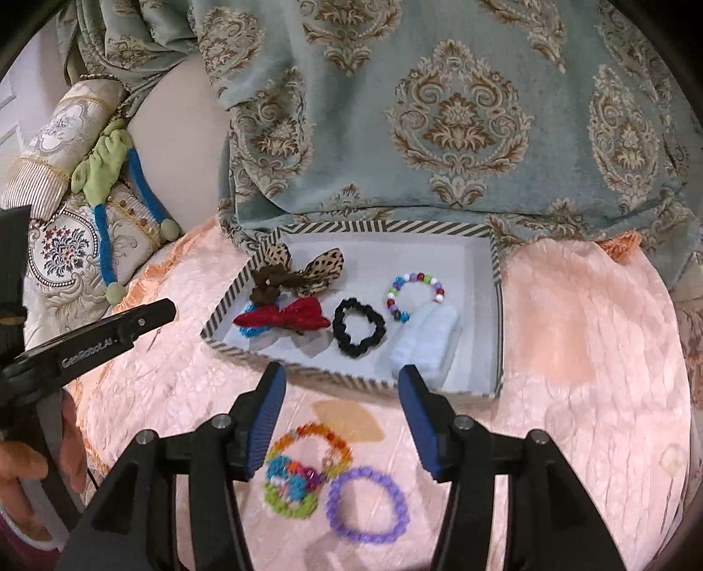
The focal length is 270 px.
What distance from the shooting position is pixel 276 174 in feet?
1.436

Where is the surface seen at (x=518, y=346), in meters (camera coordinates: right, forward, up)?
(0.177, 0.222, -0.046)

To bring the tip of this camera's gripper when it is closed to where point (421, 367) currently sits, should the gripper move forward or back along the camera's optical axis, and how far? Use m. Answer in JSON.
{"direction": "forward", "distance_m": 0.078}

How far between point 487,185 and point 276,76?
0.393 meters

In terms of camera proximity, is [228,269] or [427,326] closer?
[427,326]

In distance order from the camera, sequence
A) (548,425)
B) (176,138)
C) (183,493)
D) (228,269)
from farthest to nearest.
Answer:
(176,138) > (228,269) > (183,493) > (548,425)

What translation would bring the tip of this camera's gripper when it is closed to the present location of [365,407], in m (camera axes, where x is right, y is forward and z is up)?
(0.023, 0.101, -0.061)

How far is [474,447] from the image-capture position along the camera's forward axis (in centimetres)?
6.3

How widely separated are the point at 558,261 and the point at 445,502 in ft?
0.974

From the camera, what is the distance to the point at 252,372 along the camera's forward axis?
285mm

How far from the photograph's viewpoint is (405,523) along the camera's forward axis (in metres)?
0.145

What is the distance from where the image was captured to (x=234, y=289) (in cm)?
35.7

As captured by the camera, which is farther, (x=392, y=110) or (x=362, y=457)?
(x=392, y=110)

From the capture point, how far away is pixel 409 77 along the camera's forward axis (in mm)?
284

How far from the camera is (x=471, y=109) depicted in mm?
269

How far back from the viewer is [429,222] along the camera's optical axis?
331mm

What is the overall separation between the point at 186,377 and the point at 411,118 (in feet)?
1.528

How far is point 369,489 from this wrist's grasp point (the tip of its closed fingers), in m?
0.125

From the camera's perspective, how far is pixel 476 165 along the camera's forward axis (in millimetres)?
307

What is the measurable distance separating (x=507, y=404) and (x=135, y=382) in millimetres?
476

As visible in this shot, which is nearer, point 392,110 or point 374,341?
point 374,341

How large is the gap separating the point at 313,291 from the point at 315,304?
0.081ft

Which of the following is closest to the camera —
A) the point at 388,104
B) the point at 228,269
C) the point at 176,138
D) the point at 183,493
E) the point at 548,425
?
the point at 548,425

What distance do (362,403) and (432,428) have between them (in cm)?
16.6

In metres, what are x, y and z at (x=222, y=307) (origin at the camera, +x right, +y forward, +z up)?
(-0.157, 0.337, -0.010)

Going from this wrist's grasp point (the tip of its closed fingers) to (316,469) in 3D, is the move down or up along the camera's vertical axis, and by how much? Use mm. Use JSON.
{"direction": "down", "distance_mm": 109}

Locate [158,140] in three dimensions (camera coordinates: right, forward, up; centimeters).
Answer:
(-52.1, 54.2, 46.0)
